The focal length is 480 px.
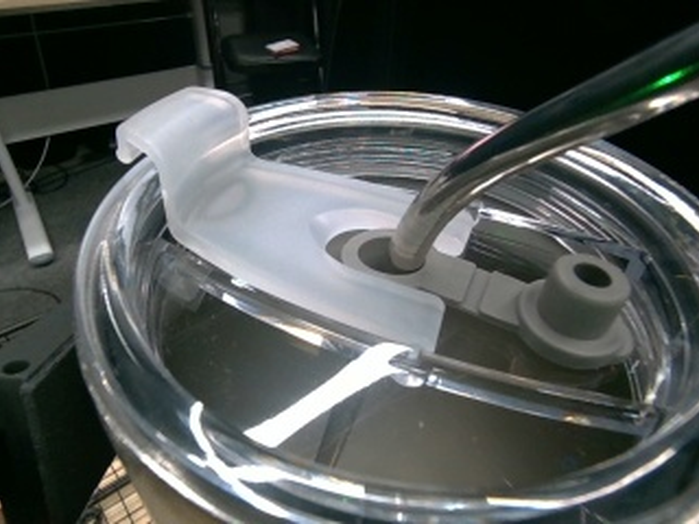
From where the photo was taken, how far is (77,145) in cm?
190.4

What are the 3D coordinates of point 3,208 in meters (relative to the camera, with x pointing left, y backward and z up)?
(1.248, -1.668, 0.193)

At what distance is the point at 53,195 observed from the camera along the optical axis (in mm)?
1753

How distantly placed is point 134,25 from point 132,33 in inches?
1.18

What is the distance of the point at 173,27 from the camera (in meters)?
1.694

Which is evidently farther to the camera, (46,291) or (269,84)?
(269,84)

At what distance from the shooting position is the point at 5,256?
147.1cm

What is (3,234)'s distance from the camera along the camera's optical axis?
5.096 ft

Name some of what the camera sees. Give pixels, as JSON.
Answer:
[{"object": "frosted slider", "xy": [278, 230]}, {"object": "metal straw", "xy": [577, 112]}]

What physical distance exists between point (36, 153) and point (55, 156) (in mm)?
106

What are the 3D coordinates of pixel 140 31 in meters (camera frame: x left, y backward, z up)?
(0.734, -1.643, 0.811)

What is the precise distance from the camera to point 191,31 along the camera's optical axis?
5.698 ft

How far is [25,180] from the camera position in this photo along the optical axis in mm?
1700

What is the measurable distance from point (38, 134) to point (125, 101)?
309 mm

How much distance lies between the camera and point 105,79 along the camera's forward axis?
5.434 feet

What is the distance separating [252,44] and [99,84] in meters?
0.614
